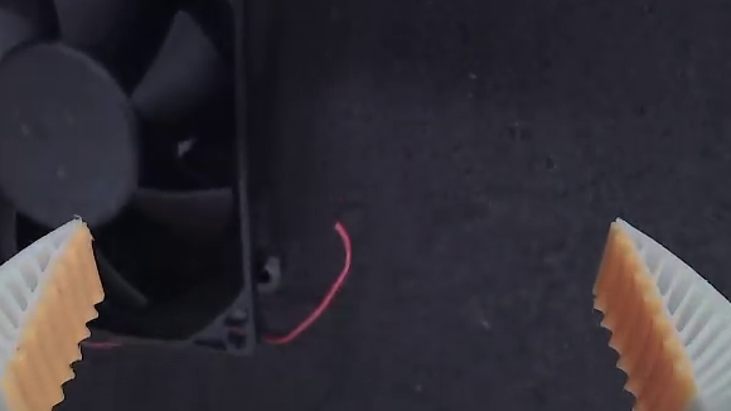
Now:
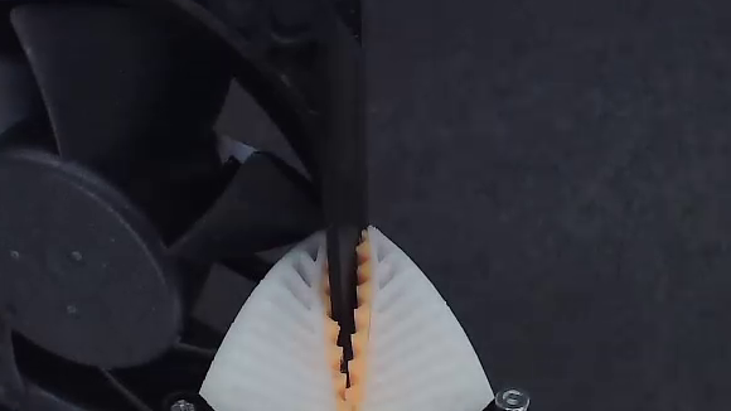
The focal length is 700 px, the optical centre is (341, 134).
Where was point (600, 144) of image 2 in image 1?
[518, 355]
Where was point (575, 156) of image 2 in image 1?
[480, 366]
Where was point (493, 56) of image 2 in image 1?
[385, 229]
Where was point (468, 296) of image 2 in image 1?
out of view
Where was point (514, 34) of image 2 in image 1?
[421, 205]
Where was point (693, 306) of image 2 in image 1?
out of view
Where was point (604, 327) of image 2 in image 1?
out of view
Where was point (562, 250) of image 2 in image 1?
out of view
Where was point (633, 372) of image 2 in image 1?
out of view
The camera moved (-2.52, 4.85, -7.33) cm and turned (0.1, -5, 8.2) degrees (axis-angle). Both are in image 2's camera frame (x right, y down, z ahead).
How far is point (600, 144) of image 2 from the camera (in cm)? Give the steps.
In image 1: (518, 355)
Lens distortion: too large to triangulate
Depth ≈ 24.4 cm
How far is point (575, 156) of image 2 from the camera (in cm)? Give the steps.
In image 1: (480, 366)
Lens distortion: too large to triangulate
Depth ≈ 24.8 cm
